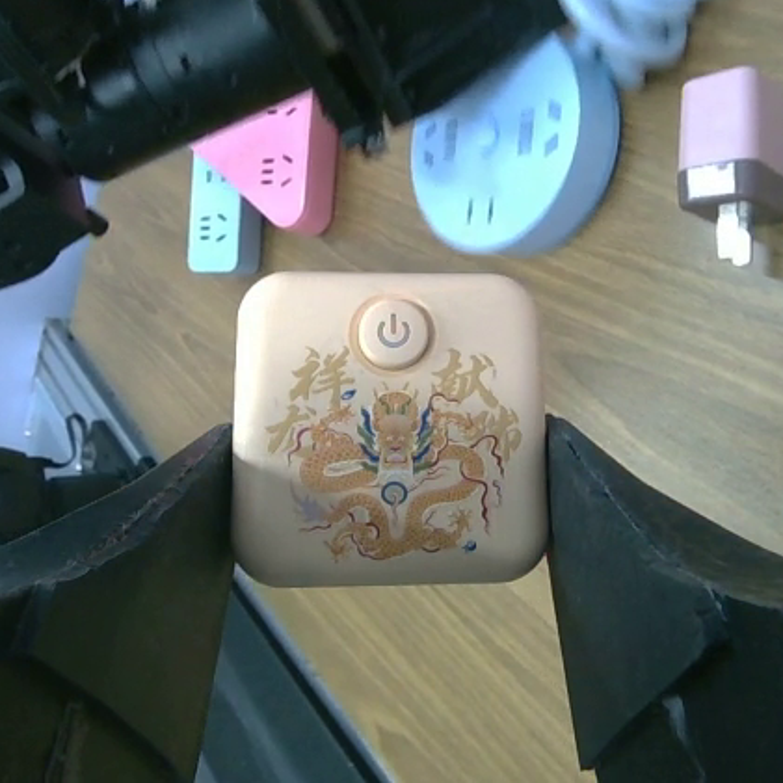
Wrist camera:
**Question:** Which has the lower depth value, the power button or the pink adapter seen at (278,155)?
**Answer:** the power button

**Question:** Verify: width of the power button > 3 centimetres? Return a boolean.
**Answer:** false

